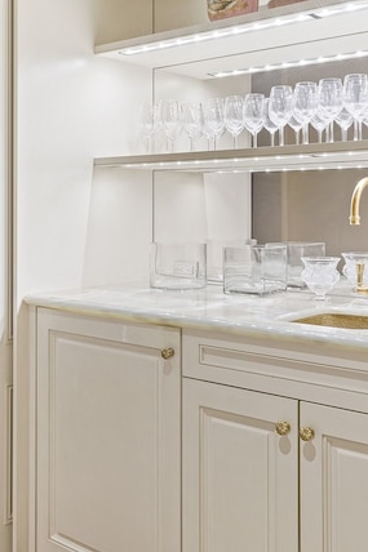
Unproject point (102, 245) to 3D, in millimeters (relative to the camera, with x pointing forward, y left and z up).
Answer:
(2724, 292, 114)

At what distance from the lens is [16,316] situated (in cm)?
248

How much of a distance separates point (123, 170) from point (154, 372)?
0.96m

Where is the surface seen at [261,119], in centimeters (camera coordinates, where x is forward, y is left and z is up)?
(236, -25, 50)

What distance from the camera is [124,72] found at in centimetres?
275

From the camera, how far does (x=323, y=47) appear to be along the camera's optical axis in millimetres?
2319

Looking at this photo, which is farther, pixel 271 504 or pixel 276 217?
pixel 276 217

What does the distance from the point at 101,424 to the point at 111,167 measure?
94 centimetres

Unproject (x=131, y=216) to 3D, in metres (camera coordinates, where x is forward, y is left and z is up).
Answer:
(2.83, 0.20, 0.23)

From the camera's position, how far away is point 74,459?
93.4 inches

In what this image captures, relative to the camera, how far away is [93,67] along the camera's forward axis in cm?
264

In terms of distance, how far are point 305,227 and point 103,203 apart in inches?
29.3

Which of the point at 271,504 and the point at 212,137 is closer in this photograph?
the point at 271,504

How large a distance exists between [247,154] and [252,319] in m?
0.53

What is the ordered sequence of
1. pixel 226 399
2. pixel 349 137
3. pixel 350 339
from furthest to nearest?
1. pixel 349 137
2. pixel 226 399
3. pixel 350 339

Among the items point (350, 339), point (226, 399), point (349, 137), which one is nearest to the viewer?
point (350, 339)

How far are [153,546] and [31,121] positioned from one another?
134cm

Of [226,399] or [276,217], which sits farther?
[276,217]

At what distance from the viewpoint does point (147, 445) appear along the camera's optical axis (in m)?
2.13

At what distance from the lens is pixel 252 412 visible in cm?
185

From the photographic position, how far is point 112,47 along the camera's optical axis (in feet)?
8.33

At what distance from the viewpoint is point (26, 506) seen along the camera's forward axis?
254 cm

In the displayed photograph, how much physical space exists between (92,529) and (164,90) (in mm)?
1584
